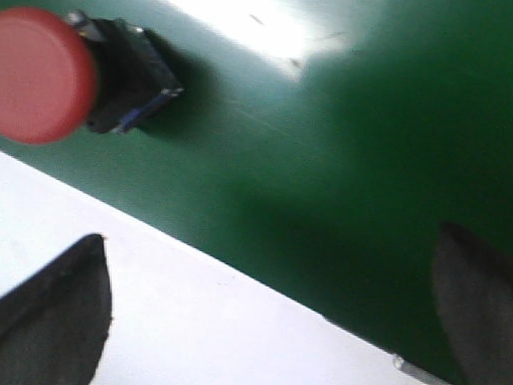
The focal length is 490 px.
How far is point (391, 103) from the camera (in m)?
0.20
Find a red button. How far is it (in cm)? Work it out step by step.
Pixel: (30, 72)
Endpoints: (30, 8), (30, 143)
Size in pixels = 143 − 8 = 135 px
True size ≈ 3.8 cm
Depth = focal length × true size / size in pixels = 490 × 3.8 / 135 = 13.8 cm
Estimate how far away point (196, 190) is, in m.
0.21
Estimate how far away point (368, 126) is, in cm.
20.1
